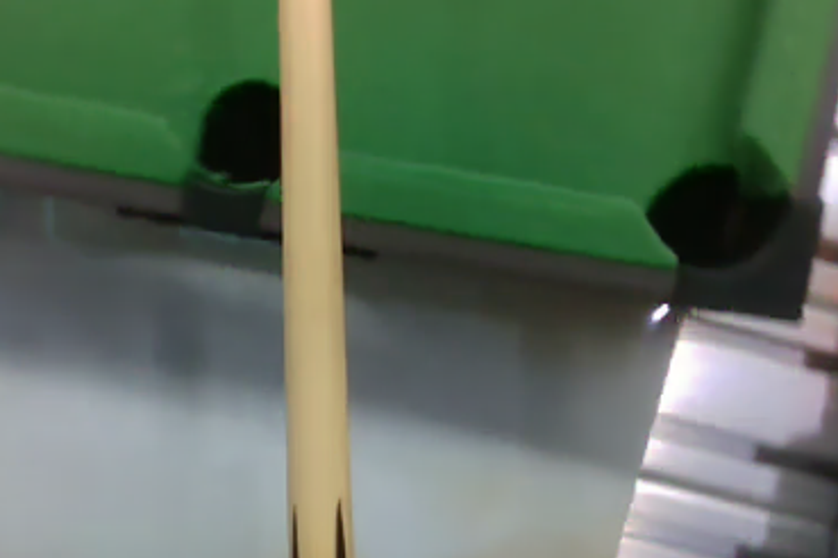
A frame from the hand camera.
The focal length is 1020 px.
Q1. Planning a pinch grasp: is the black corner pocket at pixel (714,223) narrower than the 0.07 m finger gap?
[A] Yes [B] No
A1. A

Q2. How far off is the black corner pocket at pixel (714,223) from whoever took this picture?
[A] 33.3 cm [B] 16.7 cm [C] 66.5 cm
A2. A

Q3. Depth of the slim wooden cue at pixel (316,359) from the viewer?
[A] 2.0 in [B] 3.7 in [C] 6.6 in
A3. C

